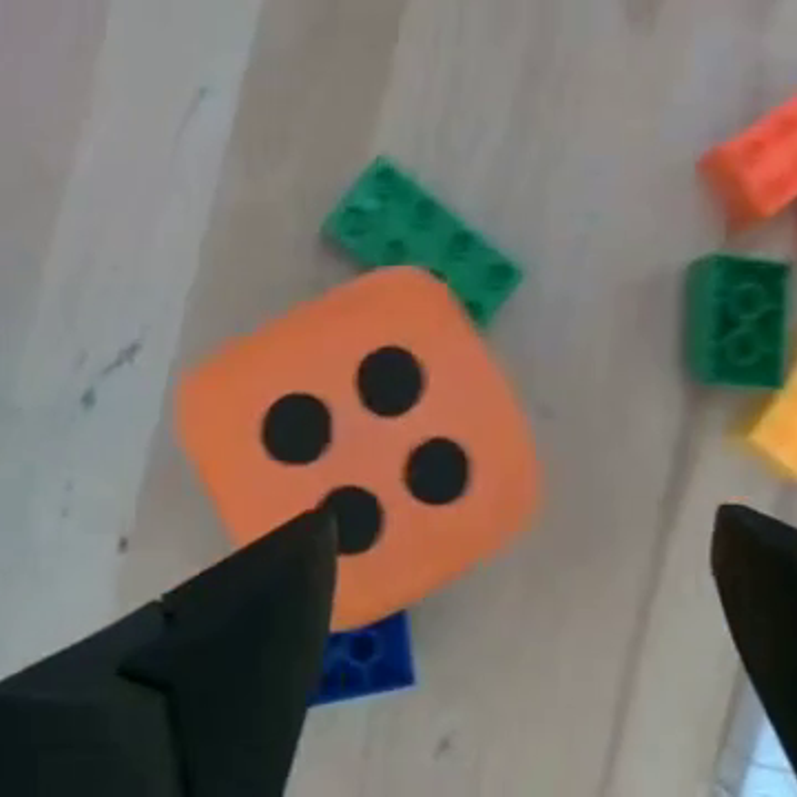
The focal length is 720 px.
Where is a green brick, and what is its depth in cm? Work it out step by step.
Position in the image: (428, 231)
Edge pixels: (347, 191), (497, 311)
Span in the image = √((497 - 347)² + (311 - 191)²) = 192 px
Actual span ≈ 6.4 cm
Depth = focal length × actual span / span in the image = 720 × 6.4 / 192 = 24.0 cm
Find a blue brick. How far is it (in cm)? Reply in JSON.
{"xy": [364, 651], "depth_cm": 23.6}
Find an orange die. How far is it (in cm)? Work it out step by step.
Position in the image: (361, 446)
Edge pixels: (222, 525), (503, 376)
Span in the image = √((503 - 222)² + (525 - 376)²) = 318 px
Actual span ≈ 7.9 cm
Depth = focal length × actual span / span in the image = 720 × 7.9 / 318 = 17.9 cm
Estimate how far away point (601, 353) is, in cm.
27.1
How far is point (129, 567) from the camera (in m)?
0.240
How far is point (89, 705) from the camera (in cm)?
4.9
